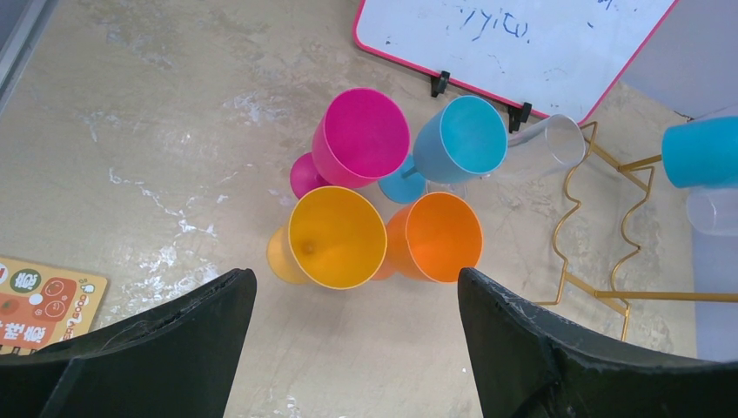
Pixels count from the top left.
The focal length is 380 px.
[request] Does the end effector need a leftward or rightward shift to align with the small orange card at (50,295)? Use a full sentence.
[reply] Relative to my fingers, the small orange card at (50,295) is on my left.
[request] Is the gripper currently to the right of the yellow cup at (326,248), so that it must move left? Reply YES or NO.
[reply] YES.
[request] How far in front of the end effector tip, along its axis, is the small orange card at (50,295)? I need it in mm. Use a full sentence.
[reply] The approach depth from the fingertips to the small orange card at (50,295) is about 94 millimeters.
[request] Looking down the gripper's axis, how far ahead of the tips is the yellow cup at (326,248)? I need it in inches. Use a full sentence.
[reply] Along the tool axis, the yellow cup at (326,248) sits beyond the tool tip by 6.4 inches.
